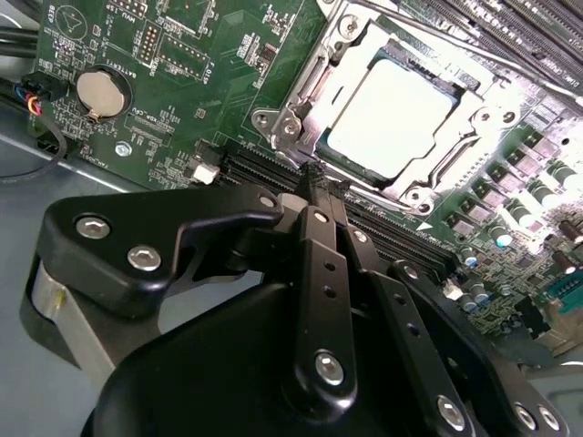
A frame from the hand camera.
**Question:** How far are pixel (166,337) and the green board at (163,55) from each other in millimeters? Roughly is fine. Number only.
**Answer:** 127

**Question:** I'm wondering how far pixel (432,96) is from pixel (196,364). (in millimeters) Roughly is fine. Number only.
**Answer:** 136

**Question:** Need depth of the green board at (163,55) from the camera. (in millimeters) Roughly is fine. Number only.
**Answer:** 150

**Question:** depth of pixel (485,315)
(in millimeters) Roughly is fine. Number only.
**Answer:** 233

**Question:** Tell me the distance from the camera to pixel (432,96). (in millimeters) Roughly is fine. Number only.
**Answer:** 147

**Question:** Has pixel (109,15) got more than 70 mm of space between it and the camera? Answer yes or no.
**Answer:** yes

**Question:** which one closer to camera, pixel (374,91) or pixel (166,337)?
**Answer:** pixel (166,337)

**Question:** In three-dimensional space, how far apart are pixel (109,15) and pixel (485,315) in millimeters? Roughly is fine. Number only.
**Answer:** 262

